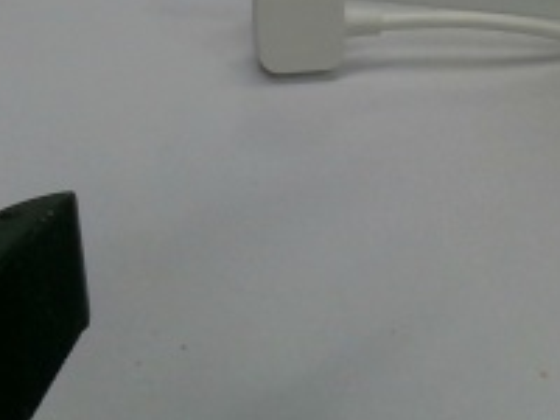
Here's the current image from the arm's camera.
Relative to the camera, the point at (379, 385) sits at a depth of 167 millimetres.
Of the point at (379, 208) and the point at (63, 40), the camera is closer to the point at (379, 208).
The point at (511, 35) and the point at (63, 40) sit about 213 millimetres from each other.
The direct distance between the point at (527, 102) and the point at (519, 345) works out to 124 millimetres.
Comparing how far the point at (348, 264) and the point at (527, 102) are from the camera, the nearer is the point at (348, 264).
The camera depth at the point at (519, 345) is 178 millimetres.
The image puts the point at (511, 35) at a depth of 295 millimetres.
